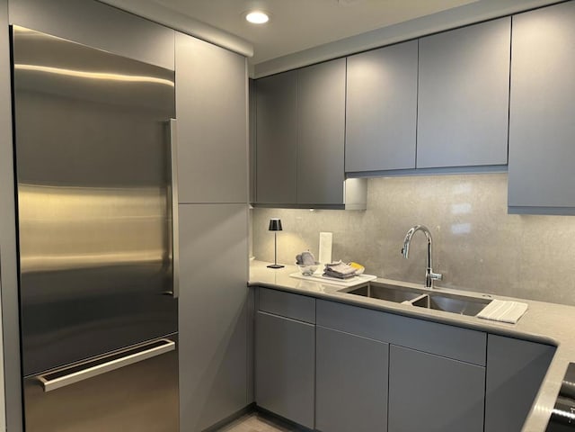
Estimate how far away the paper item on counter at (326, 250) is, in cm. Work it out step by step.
Edge pixels: (326, 231), (324, 264)
True size ≈ 24.6 cm
Size in the image = sqrt((326 - 324)^2 + (264 - 231)^2) = 33 px
Focal length ≈ 390 px
Distance = focal length * true size / size in the image = 390 * 24.6 / 33 = 290.7 cm
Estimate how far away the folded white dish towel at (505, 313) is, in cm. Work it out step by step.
Edge pixels: (476, 316), (528, 305)
True size ≈ 25.4 cm
Size in the image = sqrt((528 - 476)^2 + (316 - 305)^2) = 53 px
Distance = focal length * true size / size in the image = 390 * 25.4 / 53 = 186.9 cm
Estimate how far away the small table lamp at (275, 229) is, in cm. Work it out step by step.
Edge pixels: (275, 218), (275, 269)
True size ≈ 38.6 cm
Size in the image = 269 - 218 = 51 px
Distance = focal length * true size / size in the image = 390 * 38.6 / 51 = 295.2 cm
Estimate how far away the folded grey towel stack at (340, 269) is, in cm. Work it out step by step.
Edge pixels: (324, 267), (356, 271)
True size ≈ 21.5 cm
Size in the image = sqrt((356 - 324)^2 + (271 - 267)^2) = 32 px
Distance = focal length * true size / size in the image = 390 * 21.5 / 32 = 262.0 cm
